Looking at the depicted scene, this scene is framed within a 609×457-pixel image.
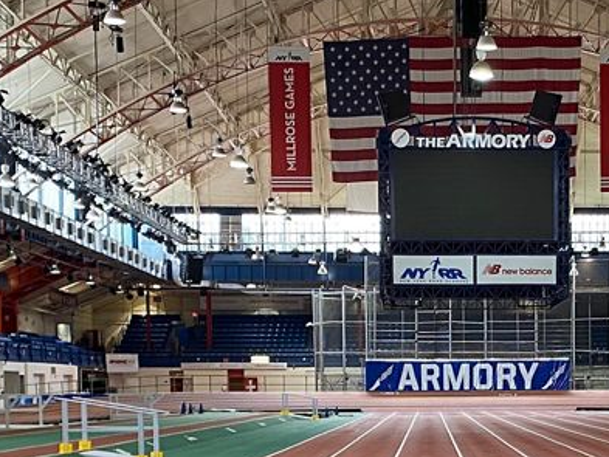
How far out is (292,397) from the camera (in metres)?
50.1

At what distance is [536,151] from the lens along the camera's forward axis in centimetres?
2859

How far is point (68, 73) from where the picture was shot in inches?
1729

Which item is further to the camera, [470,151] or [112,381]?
[112,381]

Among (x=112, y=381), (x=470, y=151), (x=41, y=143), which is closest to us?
(x=470, y=151)

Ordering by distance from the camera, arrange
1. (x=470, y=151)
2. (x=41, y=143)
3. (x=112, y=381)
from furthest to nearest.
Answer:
(x=112, y=381) → (x=41, y=143) → (x=470, y=151)

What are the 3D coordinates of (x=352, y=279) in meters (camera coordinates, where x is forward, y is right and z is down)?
(62.32, 2.89, 2.98)

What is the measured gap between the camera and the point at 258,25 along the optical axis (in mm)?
47179

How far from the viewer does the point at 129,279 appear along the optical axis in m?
59.8

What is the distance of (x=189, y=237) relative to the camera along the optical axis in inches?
2508

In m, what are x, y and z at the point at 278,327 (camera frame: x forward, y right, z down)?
(66.96, -1.44, 6.14)

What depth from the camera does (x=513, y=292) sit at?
2884 cm

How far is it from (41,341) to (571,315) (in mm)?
26273

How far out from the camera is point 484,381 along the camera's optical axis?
1915 inches

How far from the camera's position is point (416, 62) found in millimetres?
31544

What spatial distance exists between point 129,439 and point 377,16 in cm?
2997

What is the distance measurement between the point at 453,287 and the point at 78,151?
65.6ft

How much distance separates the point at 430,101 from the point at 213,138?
28.4 meters

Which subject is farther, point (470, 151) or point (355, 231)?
point (355, 231)

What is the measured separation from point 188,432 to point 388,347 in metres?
26.9

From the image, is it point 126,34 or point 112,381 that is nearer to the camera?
point 126,34

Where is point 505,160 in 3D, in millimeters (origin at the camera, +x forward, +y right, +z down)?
(28655, 5452, -1853)

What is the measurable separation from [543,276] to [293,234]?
121 feet
